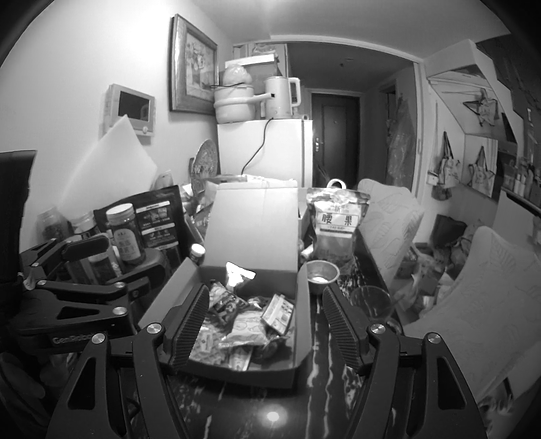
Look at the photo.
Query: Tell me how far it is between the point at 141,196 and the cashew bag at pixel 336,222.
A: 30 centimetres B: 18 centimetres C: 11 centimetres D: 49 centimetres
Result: D
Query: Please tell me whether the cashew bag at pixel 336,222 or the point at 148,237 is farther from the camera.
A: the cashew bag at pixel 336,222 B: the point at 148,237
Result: A
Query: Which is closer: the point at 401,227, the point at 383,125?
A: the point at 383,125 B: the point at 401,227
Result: B
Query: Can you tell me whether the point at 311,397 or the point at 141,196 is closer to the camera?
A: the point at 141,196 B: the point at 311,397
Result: B
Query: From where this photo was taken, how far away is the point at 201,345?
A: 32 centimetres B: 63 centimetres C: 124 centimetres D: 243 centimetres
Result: A
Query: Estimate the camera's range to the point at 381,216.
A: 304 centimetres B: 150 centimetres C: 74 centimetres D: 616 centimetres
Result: C
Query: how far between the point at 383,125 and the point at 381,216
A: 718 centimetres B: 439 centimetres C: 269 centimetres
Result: C
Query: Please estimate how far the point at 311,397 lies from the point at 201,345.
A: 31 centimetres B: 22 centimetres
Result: B
